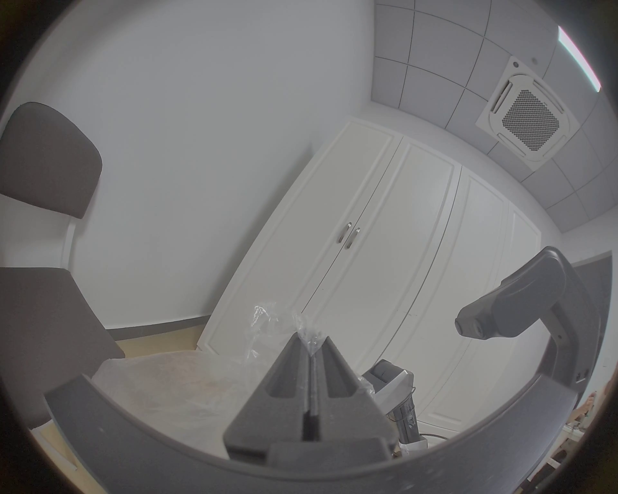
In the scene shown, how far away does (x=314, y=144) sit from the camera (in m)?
1.160

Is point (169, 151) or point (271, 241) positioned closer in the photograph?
point (169, 151)

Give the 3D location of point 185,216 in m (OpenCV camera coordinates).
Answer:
(-0.538, -0.134, 0.615)

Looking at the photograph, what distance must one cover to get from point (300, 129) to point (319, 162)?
318 millimetres

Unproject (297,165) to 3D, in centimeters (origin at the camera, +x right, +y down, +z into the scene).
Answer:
(-8.1, -60.4, 114.1)

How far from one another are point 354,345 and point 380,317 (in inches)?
6.53

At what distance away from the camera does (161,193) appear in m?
0.469

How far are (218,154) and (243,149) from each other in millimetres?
143

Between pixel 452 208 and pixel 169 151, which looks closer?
pixel 169 151

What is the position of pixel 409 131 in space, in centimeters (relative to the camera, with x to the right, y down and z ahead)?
(105.4, -121.6, 135.5)

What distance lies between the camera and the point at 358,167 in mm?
815

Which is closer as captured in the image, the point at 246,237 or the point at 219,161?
the point at 219,161

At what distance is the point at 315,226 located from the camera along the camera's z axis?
0.788m

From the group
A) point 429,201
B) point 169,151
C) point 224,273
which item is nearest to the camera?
point 169,151

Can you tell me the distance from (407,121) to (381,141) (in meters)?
1.170

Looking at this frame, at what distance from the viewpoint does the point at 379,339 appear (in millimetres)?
629

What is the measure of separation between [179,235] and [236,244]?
422 mm

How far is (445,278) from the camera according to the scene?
0.619m

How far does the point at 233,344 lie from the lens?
0.739m

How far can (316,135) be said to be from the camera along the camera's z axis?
111.4cm

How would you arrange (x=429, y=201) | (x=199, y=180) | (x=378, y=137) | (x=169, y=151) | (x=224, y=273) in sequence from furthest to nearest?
1. (x=224, y=273)
2. (x=378, y=137)
3. (x=429, y=201)
4. (x=199, y=180)
5. (x=169, y=151)

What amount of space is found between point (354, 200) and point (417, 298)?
0.537 metres

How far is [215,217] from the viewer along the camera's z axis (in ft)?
2.538
